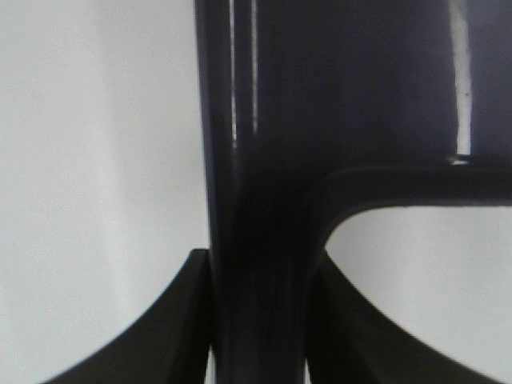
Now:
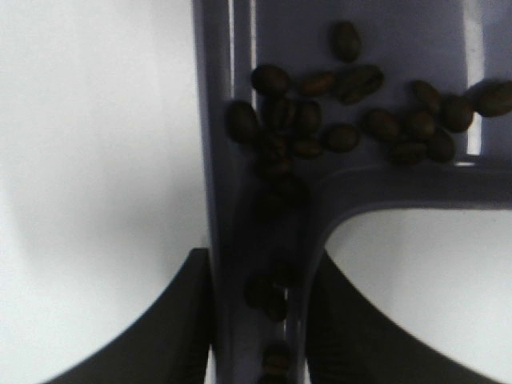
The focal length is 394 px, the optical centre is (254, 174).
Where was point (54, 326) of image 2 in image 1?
[129, 238]
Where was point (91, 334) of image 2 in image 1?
[152, 244]
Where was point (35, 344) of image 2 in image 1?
[114, 252]
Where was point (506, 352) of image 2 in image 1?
[431, 260]
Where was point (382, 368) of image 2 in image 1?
on the gripper
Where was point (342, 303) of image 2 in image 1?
on the gripper
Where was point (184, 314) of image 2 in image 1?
on the gripper
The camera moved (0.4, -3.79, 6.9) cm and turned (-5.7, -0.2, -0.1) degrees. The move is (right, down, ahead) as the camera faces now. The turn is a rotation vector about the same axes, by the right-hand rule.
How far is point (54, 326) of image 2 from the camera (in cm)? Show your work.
Same point in image 1: (129, 238)
Lens distortion: small
Without the rotation = (129, 238) rotated by (5.7, 0.2, 0.1) degrees = (132, 198)
Disparity in y = 198 − 326 = -128 px
Pixels from centre = 198 − 174 = 24 px
Depth = (focal length × move down − pixels from centre × move ahead) / disparity = (394 × (-3.79) − 24 × 6.9) / (-128) = (-1493.26 − 165.6) / (-128) = -1658.86 / (-128) = 13.0 cm
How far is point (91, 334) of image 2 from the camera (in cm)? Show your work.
Same point in image 1: (152, 244)
Lens distortion: small
Without the rotation = (152, 244) rotated by (5.7, 0.2, 0.1) degrees = (155, 204)
Disparity in y = 204 − 334 = -130 px
Pixels from centre = 204 − 174 = 30 px
Depth = (focal length × move down − pixels from centre × move ahead) / disparity = (394 × (-3.79) − 30 × 6.9) / (-130) = (-1493.26 − 207) / (-130) = -1700.26 / (-130) = 13.1 cm
